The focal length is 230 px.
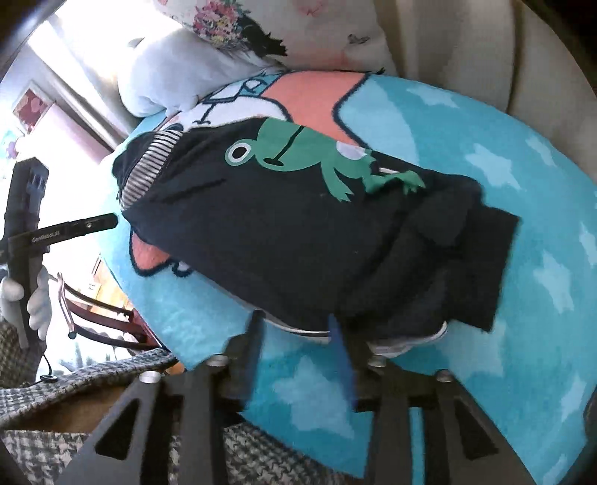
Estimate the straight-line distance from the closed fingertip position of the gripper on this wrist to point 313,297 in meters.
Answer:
0.02

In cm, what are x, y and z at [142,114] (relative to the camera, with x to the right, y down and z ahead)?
(-39.8, -36.9, 41.5)

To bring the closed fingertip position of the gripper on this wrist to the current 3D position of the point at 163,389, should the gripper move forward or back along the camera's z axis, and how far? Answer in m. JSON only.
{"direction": "back", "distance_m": 0.069}

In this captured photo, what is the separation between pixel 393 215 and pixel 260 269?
0.310 feet

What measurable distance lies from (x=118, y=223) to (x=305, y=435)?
37.5cm

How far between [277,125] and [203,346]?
216mm

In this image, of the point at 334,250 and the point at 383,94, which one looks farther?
the point at 383,94

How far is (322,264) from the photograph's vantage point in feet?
0.46

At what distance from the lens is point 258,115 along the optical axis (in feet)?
0.83

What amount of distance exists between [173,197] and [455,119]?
31.3 cm

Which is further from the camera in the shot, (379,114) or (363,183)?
(379,114)

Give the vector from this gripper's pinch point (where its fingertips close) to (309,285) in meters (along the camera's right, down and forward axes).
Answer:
(0.008, -0.018, 0.009)

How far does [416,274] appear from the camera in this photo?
0.378ft

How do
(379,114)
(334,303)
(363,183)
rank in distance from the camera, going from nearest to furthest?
(334,303)
(363,183)
(379,114)

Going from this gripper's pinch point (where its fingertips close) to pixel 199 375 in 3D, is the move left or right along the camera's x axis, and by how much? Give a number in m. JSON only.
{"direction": "left", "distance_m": 0.034}

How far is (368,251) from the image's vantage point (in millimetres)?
132

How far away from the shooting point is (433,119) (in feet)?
0.58

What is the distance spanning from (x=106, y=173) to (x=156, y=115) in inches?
7.54

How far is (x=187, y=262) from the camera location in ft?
0.59

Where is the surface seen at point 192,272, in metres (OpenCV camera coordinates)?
(-0.095, 0.015, 0.198)

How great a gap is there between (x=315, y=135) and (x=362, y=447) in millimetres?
252

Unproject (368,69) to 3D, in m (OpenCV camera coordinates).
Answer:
(0.101, -0.259, 0.229)

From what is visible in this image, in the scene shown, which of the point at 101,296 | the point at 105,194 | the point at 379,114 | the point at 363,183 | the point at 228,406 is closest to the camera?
the point at 228,406

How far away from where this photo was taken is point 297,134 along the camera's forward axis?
193 mm

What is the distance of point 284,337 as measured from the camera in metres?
0.15

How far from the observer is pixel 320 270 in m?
0.14
